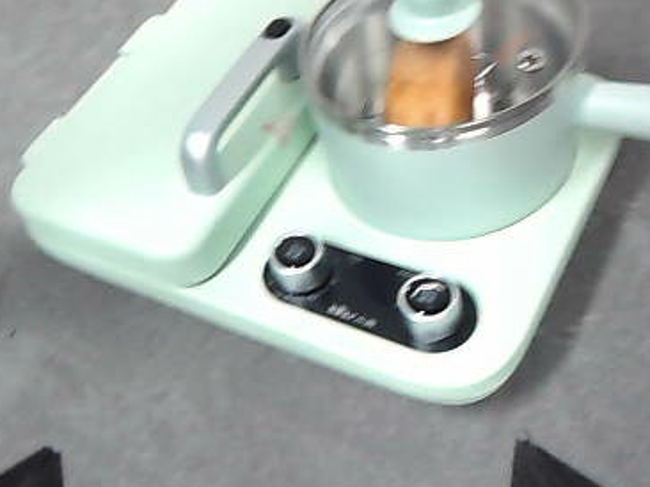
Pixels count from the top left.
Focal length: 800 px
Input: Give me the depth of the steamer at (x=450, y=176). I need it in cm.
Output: approx. 44 cm
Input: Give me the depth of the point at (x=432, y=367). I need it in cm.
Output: approx. 43 cm
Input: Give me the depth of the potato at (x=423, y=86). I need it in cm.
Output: approx. 45 cm
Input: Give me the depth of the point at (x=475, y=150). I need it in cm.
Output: approx. 42 cm
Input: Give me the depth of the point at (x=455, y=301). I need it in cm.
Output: approx. 43 cm
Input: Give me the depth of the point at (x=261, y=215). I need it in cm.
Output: approx. 52 cm
